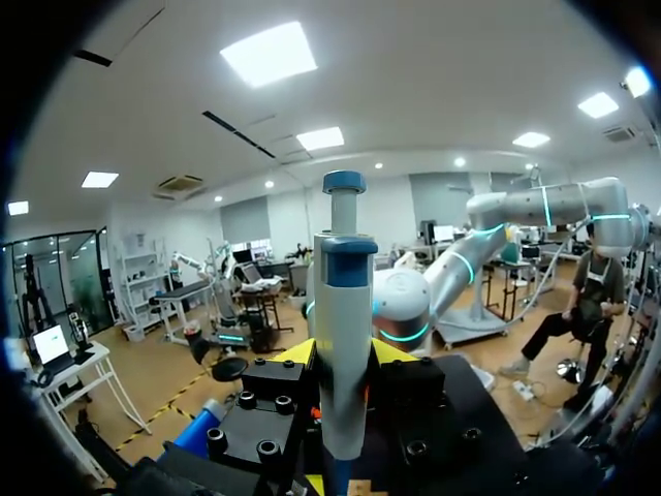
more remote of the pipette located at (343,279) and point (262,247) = point (262,247)
